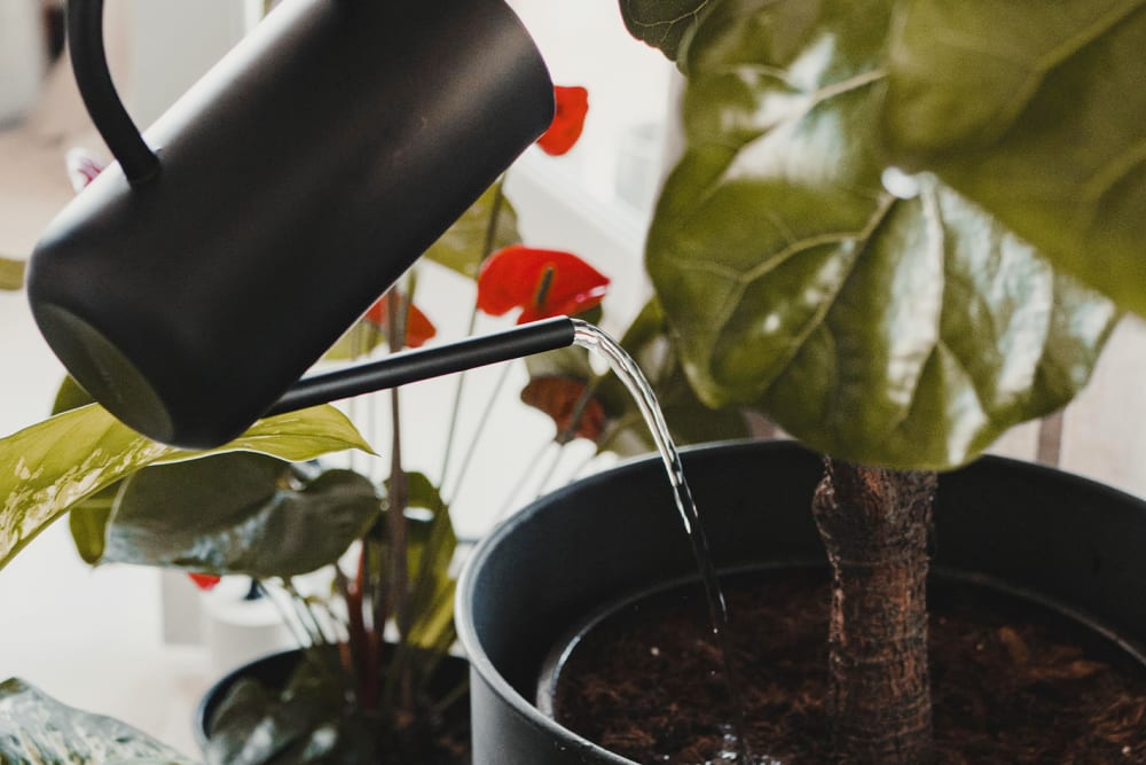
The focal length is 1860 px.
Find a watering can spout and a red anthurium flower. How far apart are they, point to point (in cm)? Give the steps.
Watering can spout: at (429, 363), depth ≈ 72.2 cm
Red anthurium flower: at (539, 283), depth ≈ 106.5 cm
Difference in the image plane ≈ 6.1 cm
Depth difference = 106.5 − 72.2 = 34.3 cm
Distance = √(difference in the image plane² + depth difference²) = √(6.1² + 34.3²) = 34.8 cm
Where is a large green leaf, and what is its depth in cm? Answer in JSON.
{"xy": [237, 517], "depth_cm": 106.4}
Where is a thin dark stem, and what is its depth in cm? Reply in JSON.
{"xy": [397, 505], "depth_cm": 122.2}
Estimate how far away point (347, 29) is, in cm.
67.6
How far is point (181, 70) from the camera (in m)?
1.507
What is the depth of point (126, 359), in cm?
65.2
